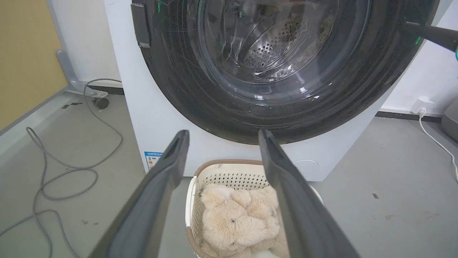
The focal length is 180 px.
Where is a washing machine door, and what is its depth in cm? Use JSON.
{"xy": [171, 86], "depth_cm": 33.8}
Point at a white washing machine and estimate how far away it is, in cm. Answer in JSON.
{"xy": [150, 118], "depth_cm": 42.2}
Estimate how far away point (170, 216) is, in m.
0.508
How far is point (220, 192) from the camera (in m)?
0.438
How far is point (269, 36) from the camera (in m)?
0.369
